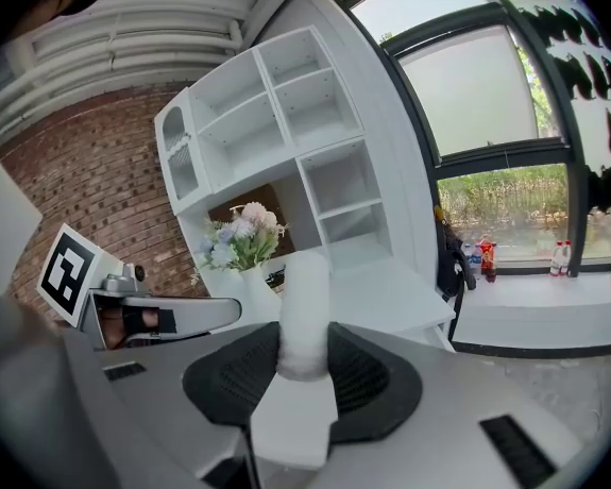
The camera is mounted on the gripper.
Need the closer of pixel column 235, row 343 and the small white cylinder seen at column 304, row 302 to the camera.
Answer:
Going with pixel column 235, row 343.
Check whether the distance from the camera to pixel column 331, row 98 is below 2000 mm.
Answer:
Yep.
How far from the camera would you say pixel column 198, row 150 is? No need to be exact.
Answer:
Roughly 614 mm.
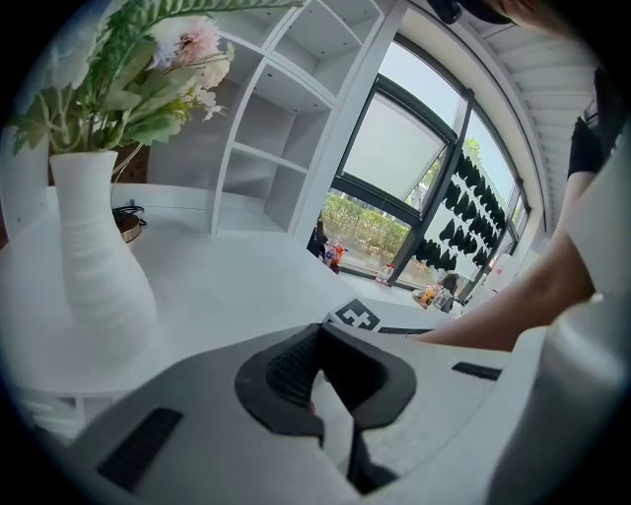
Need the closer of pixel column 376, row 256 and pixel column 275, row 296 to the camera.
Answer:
Going with pixel column 275, row 296.
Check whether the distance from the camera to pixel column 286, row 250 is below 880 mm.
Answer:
Yep.
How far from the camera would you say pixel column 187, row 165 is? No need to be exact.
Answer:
Roughly 457 mm.
